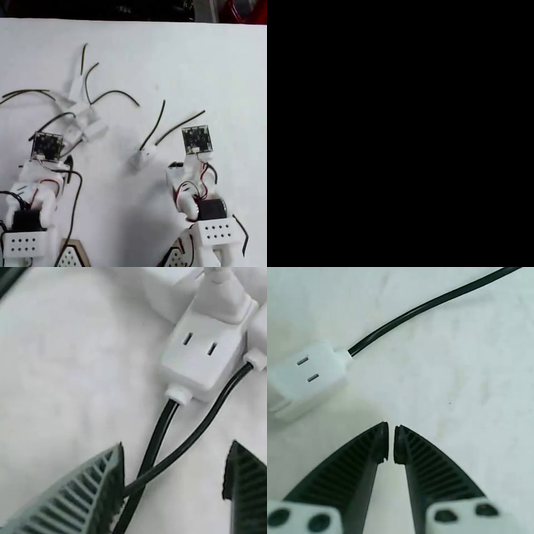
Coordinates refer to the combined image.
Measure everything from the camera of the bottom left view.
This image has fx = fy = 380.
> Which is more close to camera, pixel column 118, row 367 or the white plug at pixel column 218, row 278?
The white plug at pixel column 218, row 278.
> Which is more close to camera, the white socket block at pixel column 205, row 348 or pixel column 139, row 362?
The white socket block at pixel column 205, row 348.
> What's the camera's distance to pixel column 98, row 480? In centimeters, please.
11.4 centimeters.
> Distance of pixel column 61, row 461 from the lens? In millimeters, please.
159 millimeters.
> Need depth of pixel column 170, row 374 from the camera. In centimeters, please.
15.0 centimeters.
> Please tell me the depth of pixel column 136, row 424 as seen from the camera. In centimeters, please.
15.9 centimeters.
